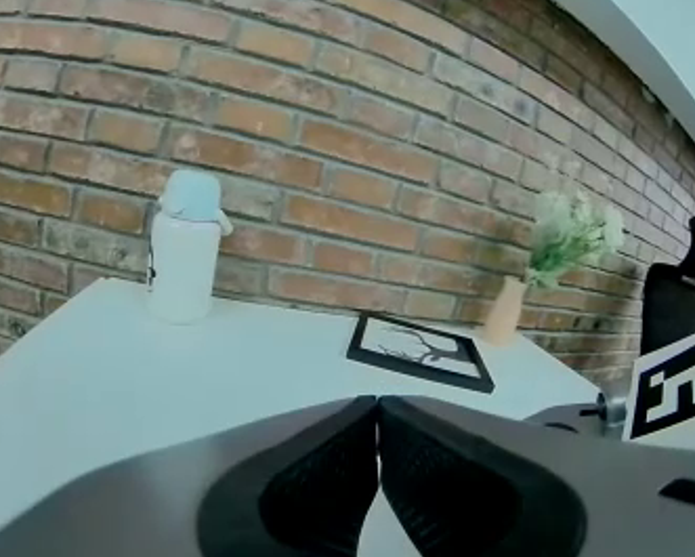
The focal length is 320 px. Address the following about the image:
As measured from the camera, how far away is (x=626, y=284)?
73.4cm

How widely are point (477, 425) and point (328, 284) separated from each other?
0.447 meters

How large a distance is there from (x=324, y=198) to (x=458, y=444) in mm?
437

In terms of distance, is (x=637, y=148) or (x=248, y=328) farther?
(x=637, y=148)

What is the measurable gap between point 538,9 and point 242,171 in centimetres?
64.4

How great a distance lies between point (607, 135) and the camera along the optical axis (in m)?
0.558

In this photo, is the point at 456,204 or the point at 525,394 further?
the point at 456,204

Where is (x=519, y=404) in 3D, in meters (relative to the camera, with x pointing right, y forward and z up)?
(0.221, 0.372, -0.170)

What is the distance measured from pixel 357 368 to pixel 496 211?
391 millimetres

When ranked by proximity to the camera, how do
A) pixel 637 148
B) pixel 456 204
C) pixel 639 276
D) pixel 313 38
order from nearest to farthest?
pixel 313 38 < pixel 456 204 < pixel 637 148 < pixel 639 276

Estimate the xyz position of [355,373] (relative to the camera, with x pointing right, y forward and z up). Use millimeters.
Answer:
(9, 381, -115)

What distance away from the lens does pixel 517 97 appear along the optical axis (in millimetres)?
484

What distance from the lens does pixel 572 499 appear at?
0.044m

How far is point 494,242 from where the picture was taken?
1.866ft

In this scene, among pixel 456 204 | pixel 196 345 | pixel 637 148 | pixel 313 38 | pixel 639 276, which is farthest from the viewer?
pixel 639 276

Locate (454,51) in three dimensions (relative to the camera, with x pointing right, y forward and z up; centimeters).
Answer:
(17.6, 43.3, 37.9)

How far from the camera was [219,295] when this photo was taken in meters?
0.482

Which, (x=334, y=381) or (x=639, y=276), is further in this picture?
(x=639, y=276)

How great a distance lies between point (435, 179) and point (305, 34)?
0.308 m

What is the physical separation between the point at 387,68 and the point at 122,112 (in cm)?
39.7

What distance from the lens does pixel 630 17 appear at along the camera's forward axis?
0.334 metres

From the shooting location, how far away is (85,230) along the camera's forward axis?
0.402 meters

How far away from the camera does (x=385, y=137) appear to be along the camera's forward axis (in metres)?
0.459
